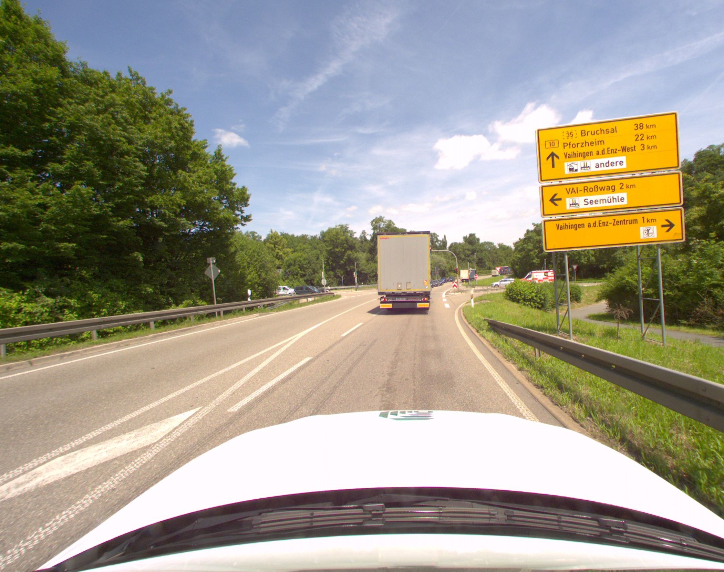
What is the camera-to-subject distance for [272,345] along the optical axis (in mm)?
9085

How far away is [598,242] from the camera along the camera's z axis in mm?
7014

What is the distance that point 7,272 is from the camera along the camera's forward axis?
11809mm

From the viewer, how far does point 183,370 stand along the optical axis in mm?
6652

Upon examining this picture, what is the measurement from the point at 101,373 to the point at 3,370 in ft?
6.30

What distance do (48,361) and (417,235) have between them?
41.4 feet

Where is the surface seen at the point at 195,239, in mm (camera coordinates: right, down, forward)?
(-9442, -2636, 20603)

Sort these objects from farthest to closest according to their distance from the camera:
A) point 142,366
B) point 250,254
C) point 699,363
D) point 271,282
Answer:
point 271,282 > point 250,254 > point 142,366 > point 699,363

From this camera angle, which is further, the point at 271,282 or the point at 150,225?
the point at 271,282

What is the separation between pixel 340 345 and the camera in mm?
8595

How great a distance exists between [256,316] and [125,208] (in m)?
6.75

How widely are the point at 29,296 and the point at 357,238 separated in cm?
7123

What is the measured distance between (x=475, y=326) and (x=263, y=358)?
6462mm

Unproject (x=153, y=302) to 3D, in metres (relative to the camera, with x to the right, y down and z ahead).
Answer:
(-8.55, 0.68, 15.13)

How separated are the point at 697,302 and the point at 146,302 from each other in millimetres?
23759

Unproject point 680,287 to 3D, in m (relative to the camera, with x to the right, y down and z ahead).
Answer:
(15.76, 0.07, 14.69)

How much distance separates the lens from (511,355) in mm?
6163

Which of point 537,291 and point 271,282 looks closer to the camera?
point 537,291

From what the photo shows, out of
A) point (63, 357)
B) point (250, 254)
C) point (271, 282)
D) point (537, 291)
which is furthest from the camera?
point (271, 282)

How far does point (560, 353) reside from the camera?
4.35 m

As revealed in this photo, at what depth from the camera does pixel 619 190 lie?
22.5ft

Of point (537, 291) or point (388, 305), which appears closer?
point (388, 305)

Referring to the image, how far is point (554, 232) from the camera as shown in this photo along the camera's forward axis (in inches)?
285
